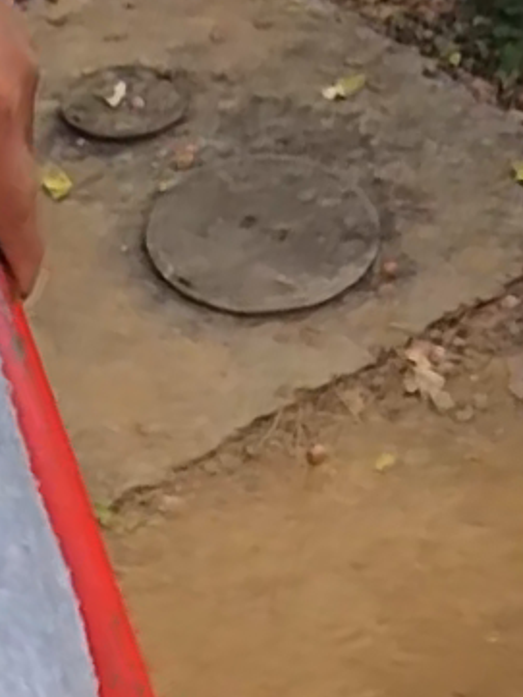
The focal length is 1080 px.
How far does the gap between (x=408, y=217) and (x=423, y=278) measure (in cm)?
13.1

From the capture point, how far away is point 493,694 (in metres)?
1.248

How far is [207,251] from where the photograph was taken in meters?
1.710

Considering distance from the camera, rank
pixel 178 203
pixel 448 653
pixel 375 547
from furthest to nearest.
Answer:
pixel 178 203, pixel 375 547, pixel 448 653

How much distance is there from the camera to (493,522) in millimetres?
1459

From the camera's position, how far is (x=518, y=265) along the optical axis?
1.705 metres

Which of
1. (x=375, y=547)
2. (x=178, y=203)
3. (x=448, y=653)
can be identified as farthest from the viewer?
(x=178, y=203)

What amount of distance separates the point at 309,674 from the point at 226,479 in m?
0.292

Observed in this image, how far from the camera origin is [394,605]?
138.4 centimetres

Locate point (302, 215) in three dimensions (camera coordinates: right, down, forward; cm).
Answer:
(6.5, -21.4, 175.0)

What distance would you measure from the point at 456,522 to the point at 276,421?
0.283 meters

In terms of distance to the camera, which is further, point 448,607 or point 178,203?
point 178,203

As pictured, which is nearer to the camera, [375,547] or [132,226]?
[375,547]

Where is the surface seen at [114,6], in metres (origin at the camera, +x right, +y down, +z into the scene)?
(-0.303, -0.704, 2.244)

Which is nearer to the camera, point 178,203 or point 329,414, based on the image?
point 329,414

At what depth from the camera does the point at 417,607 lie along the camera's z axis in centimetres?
137.2

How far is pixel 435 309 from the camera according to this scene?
1662mm

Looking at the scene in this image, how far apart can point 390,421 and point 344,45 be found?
880mm

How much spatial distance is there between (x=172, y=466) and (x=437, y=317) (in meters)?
0.471

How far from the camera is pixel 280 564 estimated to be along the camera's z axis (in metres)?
1.447

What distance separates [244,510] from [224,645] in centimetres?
18.9

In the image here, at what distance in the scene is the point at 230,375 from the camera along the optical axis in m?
1.552

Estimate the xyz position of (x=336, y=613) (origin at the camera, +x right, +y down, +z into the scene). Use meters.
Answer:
(0.097, 0.341, 1.391)
